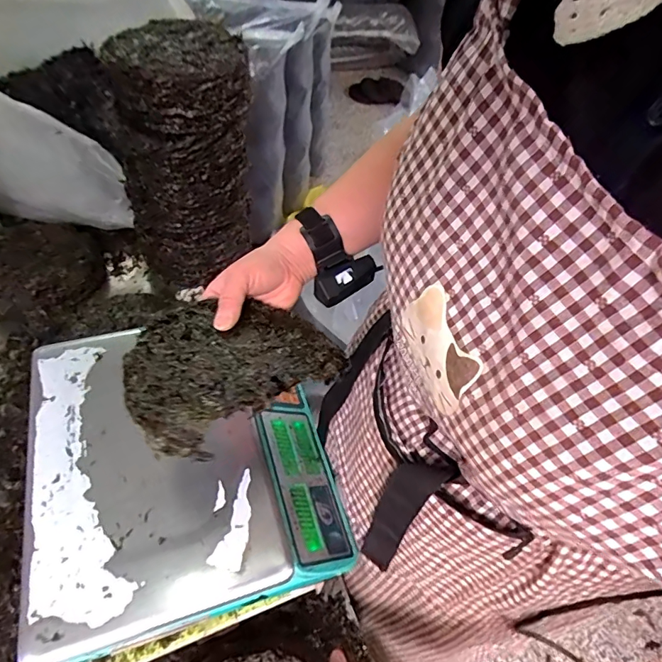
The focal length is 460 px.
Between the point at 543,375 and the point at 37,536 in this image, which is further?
the point at 37,536

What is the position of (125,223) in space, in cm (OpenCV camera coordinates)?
(-41.4, -21.6, 90.3)

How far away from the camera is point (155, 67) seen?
59.9 centimetres

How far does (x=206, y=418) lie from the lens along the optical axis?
354mm

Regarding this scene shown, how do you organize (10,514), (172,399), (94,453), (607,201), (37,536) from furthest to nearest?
(10,514), (94,453), (37,536), (172,399), (607,201)

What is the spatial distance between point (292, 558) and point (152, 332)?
25.7 cm

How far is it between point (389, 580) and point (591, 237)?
0.422 meters

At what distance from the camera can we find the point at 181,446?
0.332 meters

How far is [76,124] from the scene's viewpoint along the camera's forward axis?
1.081m

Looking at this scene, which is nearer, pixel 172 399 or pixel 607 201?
pixel 607 201

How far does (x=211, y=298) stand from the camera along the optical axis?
1.509ft

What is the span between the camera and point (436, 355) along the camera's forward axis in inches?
10.11

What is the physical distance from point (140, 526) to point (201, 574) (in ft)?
0.246

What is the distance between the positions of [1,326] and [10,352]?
5.7cm

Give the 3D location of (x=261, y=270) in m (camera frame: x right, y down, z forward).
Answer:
(-0.070, -0.061, 0.455)

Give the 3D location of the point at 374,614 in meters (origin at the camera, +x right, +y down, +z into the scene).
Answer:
(0.052, 0.343, 0.562)

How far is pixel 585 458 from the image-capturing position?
0.190m

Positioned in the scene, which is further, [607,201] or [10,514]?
[10,514]

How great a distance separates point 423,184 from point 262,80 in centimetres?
113.8

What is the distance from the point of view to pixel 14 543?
57.4 cm

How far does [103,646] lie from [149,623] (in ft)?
0.126

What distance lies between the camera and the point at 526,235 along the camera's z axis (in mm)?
202

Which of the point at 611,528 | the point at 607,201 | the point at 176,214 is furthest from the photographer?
the point at 176,214
